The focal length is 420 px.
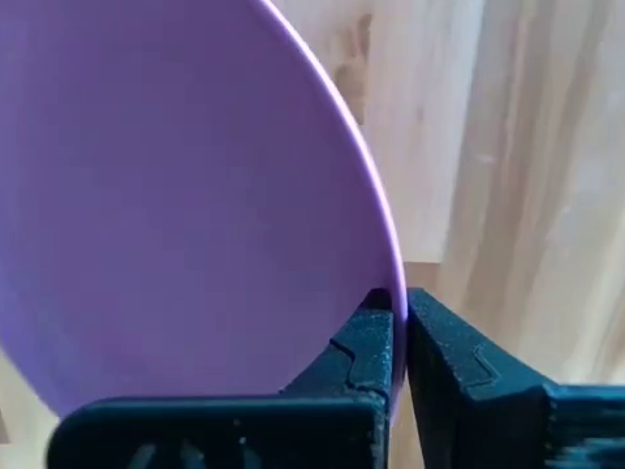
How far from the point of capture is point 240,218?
0.126 m

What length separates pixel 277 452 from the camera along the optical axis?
0.117ft

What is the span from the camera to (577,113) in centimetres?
17.6

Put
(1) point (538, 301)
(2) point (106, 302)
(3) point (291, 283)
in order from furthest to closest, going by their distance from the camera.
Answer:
(1) point (538, 301) > (2) point (106, 302) > (3) point (291, 283)

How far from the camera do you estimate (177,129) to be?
12.3 cm

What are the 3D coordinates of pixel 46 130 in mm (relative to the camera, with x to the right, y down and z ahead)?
(-79, -31, 135)

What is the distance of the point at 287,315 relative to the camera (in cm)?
13.0

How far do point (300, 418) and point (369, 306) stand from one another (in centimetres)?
5.8

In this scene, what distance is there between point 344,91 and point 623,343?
21.1 centimetres

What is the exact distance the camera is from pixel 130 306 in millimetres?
152

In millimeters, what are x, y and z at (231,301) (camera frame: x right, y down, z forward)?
(-26, 21, 138)

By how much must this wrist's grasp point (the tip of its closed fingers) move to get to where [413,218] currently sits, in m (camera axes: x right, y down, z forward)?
(0.025, -0.026, 0.088)

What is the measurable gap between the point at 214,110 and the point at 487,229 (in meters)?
0.142

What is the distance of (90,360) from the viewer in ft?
0.533

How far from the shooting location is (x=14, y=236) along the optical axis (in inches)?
5.93

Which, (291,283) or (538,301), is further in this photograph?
(538,301)

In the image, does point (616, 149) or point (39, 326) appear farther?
point (616, 149)

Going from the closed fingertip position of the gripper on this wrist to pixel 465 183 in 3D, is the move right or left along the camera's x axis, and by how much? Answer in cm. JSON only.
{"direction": "right", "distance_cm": 4.8}

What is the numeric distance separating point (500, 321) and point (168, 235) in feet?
0.566

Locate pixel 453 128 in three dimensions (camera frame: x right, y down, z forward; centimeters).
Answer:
(6.2, -4.6, 17.9)

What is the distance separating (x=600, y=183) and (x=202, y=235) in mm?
181

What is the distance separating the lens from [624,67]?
0.168 m

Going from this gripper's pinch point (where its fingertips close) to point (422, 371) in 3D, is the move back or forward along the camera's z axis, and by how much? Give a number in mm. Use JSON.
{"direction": "back", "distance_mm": 28}

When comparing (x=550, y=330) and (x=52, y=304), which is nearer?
(x=52, y=304)

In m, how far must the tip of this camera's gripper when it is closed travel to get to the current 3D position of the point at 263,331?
0.049

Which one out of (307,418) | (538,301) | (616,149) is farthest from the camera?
(538,301)

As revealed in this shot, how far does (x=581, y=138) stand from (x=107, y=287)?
8.02 inches
